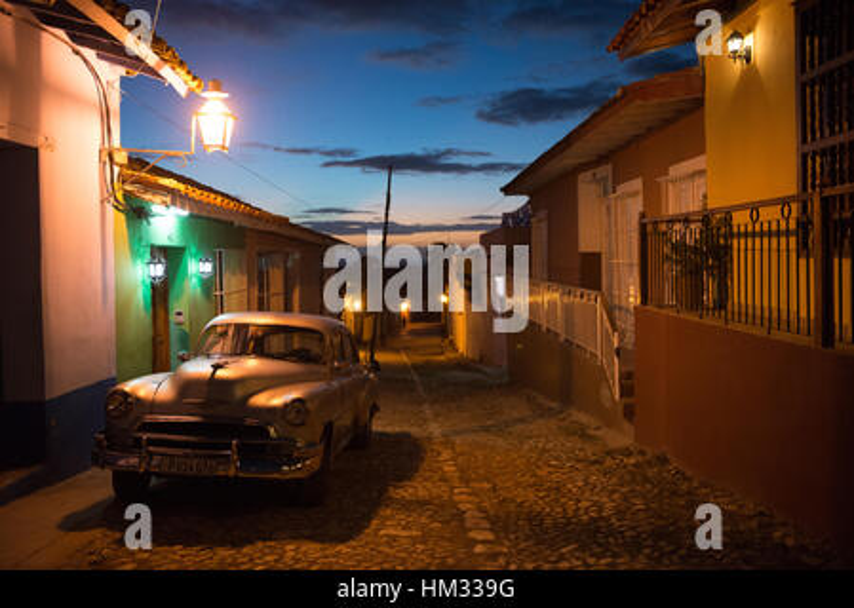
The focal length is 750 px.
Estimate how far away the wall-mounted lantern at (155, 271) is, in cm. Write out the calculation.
Opposite edges: (156, 257), (156, 284)
Physical span ≈ 35.1 cm
Span in the image = 284 - 257 = 27 px
Depth = focal length · physical span / span in the image = 750 · 35.1 / 27 = 975.0 cm
